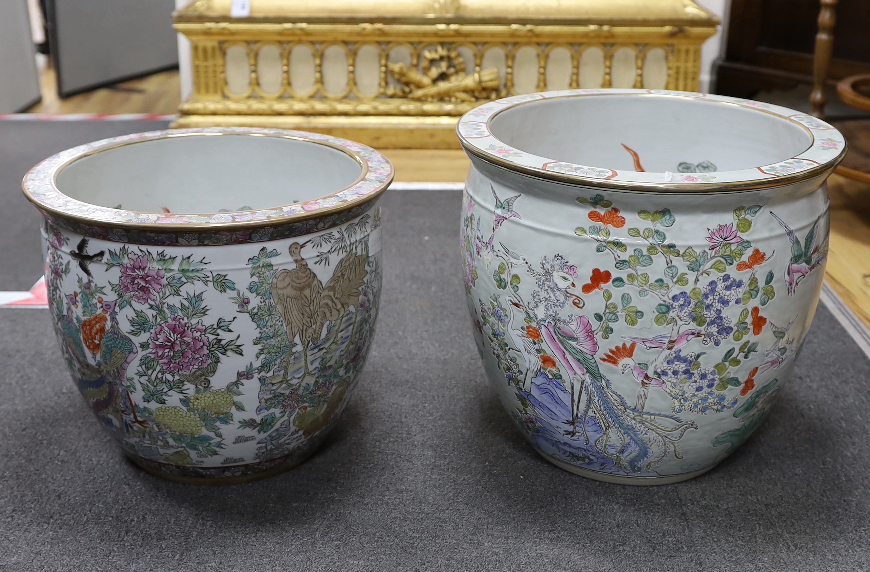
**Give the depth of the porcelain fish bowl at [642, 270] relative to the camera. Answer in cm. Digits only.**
141.6

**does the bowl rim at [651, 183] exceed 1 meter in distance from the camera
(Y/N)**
Y.

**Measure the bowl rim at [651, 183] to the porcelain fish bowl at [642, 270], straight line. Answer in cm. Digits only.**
10.6

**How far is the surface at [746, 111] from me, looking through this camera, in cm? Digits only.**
173.6

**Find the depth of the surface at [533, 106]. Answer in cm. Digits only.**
177.2

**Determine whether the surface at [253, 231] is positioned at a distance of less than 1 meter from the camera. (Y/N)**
N.

